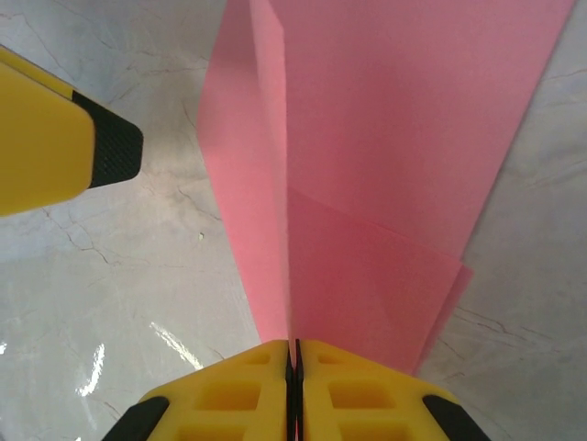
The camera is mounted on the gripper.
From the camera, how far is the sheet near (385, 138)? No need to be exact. 9 cm
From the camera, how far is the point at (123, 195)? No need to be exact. 15 cm
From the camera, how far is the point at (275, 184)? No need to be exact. 11 cm
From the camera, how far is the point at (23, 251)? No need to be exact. 20 cm
